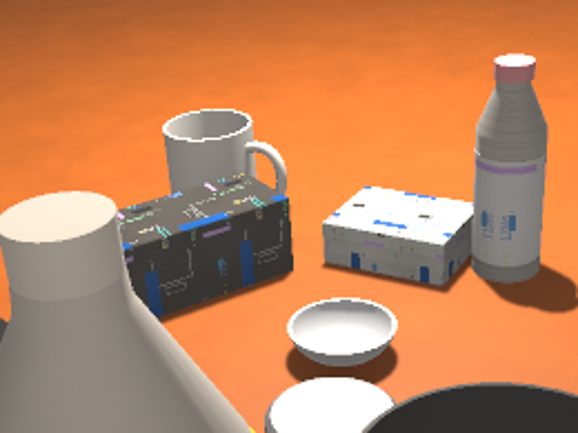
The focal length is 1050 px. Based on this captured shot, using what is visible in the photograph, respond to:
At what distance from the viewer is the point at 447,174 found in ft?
3.468

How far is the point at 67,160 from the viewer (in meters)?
1.159

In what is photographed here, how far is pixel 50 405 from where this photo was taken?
25.7 centimetres

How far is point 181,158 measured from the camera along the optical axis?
934mm

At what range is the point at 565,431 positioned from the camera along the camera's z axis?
612mm

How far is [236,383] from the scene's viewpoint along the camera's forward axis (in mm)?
741

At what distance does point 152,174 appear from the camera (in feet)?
3.635
